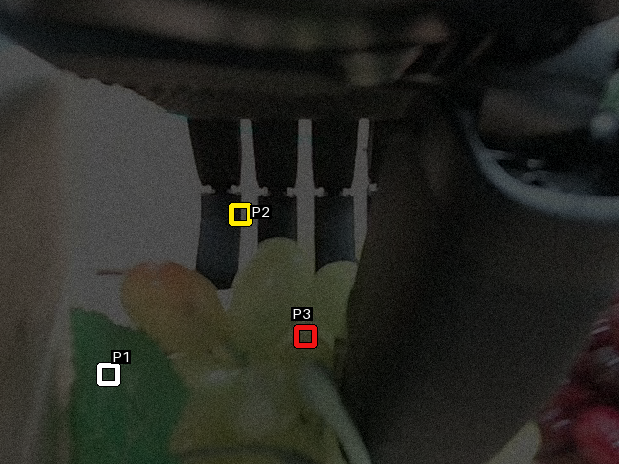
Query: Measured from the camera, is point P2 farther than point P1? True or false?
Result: true
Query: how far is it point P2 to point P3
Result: roughly 0.049m
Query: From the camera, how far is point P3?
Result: roughly 0.115m
